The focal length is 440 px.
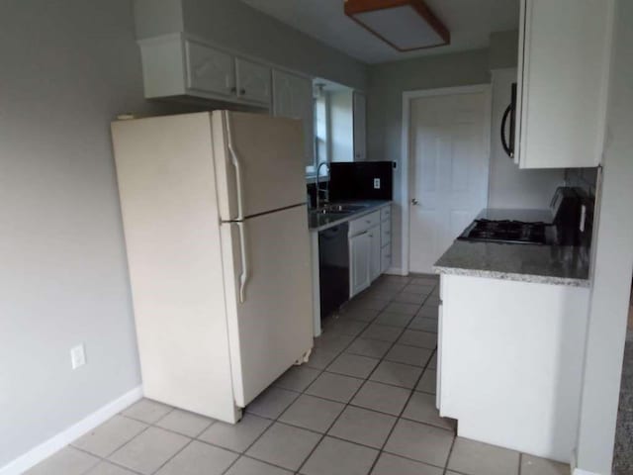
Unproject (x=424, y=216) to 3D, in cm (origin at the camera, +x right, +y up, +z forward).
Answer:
(119, 23, 481)

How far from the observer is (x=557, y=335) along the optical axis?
1834 millimetres

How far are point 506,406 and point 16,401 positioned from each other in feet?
7.18

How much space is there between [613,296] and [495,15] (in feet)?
8.08

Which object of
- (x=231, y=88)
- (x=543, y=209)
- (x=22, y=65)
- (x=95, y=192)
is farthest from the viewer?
(x=543, y=209)

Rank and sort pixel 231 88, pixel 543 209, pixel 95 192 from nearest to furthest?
pixel 95 192
pixel 231 88
pixel 543 209

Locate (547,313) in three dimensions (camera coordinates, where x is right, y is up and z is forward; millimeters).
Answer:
(966, -317, 1830)

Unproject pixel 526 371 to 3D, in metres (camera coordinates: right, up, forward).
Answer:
(0.92, -0.59, 1.91)

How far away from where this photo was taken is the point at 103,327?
7.61 ft

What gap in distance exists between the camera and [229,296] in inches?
84.7

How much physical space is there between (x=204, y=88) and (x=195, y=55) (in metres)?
0.17

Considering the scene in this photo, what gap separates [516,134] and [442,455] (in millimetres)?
1449

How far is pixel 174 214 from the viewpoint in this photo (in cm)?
220

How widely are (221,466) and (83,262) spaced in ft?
3.90

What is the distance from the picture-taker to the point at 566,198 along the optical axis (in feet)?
8.46

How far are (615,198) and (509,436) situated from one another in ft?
3.83

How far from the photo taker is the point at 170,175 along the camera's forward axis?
2156 millimetres

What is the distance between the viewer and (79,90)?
2117 mm

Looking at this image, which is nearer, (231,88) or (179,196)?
(179,196)

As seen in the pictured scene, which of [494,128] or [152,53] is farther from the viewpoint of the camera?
[494,128]

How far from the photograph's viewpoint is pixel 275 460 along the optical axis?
2.00 m

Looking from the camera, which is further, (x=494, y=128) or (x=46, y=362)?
(x=494, y=128)

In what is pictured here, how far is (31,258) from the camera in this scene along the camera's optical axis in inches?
77.2
